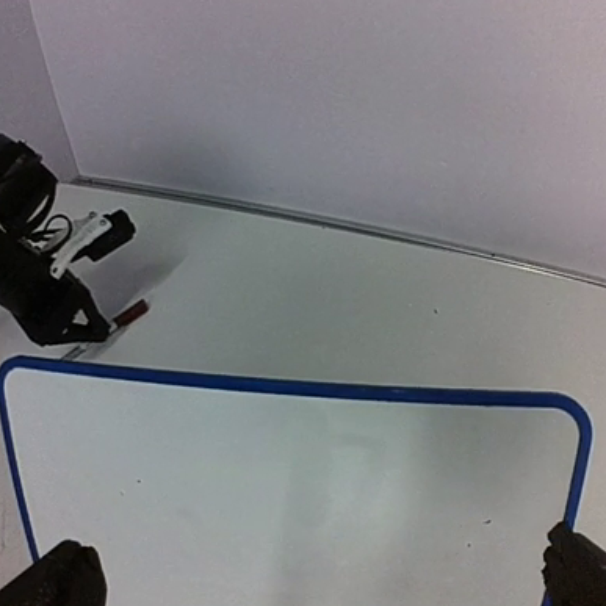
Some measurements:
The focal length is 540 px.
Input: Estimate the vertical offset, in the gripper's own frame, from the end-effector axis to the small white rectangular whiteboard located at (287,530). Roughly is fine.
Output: down 12 cm
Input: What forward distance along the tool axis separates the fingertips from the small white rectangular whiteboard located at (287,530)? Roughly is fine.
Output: approx. 11 cm
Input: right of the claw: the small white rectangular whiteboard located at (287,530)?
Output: no
